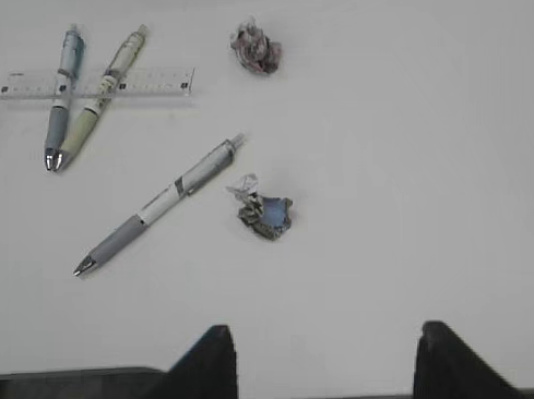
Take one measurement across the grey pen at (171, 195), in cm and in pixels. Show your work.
True size ≈ 14.8 cm
Edges: (74, 273), (244, 139)
Size in pixels = √((244 − 74)² + (273 − 139)²) = 216 px
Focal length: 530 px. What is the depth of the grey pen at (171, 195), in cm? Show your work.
Distance from the camera = focal length × true size / size in pixels = 530 × 14.8 / 216 = 36.3 cm
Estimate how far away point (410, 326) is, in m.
0.325
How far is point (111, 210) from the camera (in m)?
0.383
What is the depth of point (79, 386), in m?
1.132
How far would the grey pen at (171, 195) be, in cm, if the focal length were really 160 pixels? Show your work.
Distance from the camera = focal length × true size / size in pixels = 160 × 14.8 / 216 = 11.0 cm
